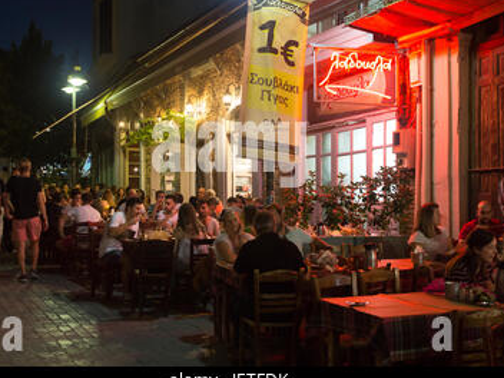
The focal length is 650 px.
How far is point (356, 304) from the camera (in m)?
4.861
